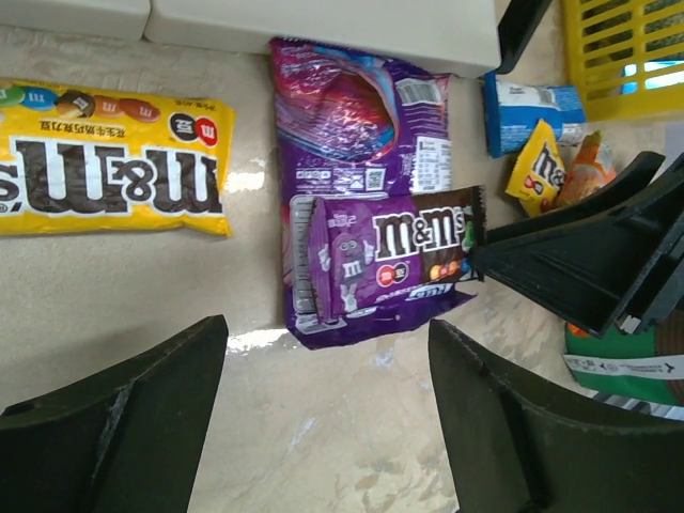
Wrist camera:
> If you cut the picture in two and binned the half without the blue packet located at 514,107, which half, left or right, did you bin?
Left
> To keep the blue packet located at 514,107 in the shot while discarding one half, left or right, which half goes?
Left
